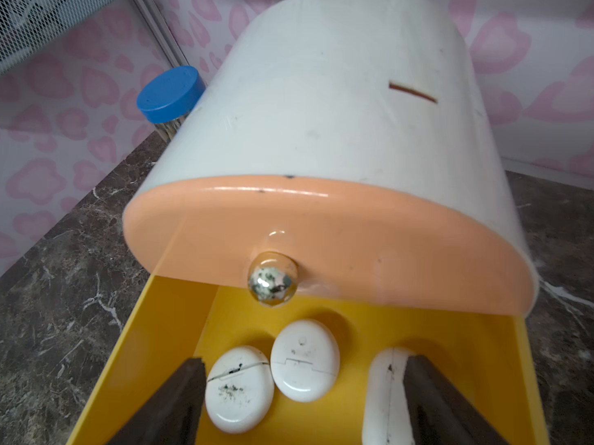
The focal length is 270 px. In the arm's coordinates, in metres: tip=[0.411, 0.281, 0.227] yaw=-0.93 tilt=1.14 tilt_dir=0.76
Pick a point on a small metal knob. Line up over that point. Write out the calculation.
Small metal knob: pixel (272, 280)
Where the gripper would land: (341, 409)
Offset right in the image ~ -0.013 m
Offset up in the image ~ 0.033 m
Image right, in the arm's axes = (cos(yaw), sin(yaw)) = (cos(-0.93), sin(-0.93)) = (0.598, -0.802)
Image up, in the arm's axes = (-sin(yaw), cos(yaw)) = (0.802, 0.598)
Move = offset right * image right + offset up * image up = -0.013 * (0.598, -0.802) + 0.033 * (0.802, 0.598) = (0.019, 0.030) m
Goal = tip + move = (0.411, 0.281) + (0.019, 0.030) = (0.430, 0.311) m
Distance to move = sqrt(0.019**2 + 0.030**2) = 0.036 m
Lined up to begin with (within 0.02 m)? 0.036 >= 0.02, so no
